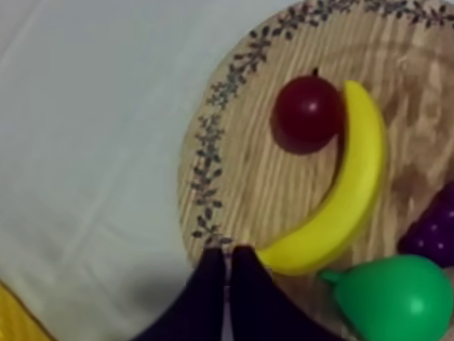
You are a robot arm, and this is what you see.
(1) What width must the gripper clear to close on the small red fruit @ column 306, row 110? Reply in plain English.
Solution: A grasp on the small red fruit @ column 306, row 110 requires a jaw opening of about 53mm.
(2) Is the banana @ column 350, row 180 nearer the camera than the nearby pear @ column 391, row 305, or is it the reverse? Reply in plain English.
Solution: In the comparison between the banana @ column 350, row 180 and the nearby pear @ column 391, row 305, the closer to the camera is the nearby pear.
